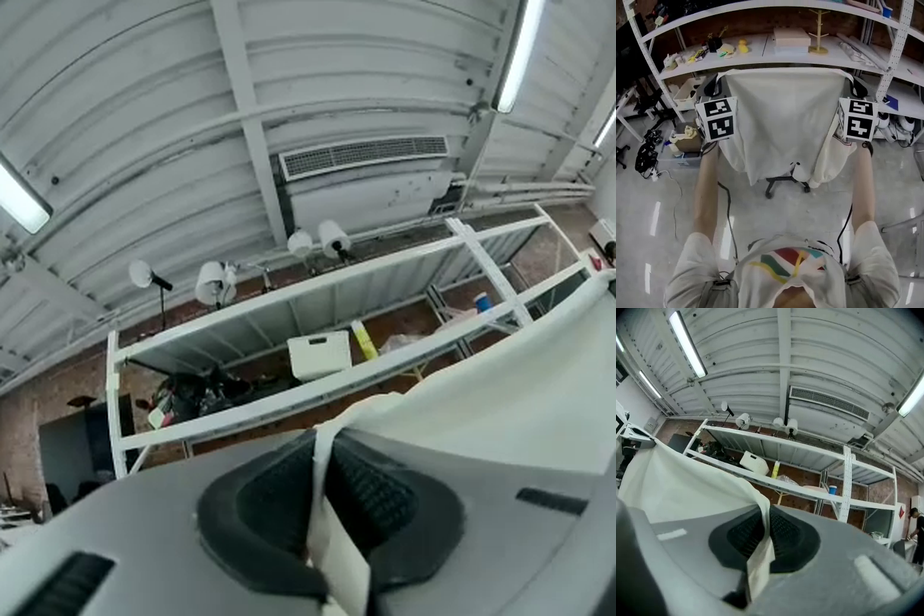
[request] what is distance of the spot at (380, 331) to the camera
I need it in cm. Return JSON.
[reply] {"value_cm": 147}
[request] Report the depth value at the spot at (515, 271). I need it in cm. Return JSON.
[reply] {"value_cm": 153}
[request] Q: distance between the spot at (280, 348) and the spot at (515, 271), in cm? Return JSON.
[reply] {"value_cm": 213}
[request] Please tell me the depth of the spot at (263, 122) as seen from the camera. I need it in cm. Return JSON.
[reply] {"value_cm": 111}
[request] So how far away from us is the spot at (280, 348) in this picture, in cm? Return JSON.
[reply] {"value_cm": 145}
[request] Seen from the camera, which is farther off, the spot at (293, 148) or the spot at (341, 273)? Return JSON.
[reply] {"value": "spot at (293, 148)"}
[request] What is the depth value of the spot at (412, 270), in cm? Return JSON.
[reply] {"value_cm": 116}
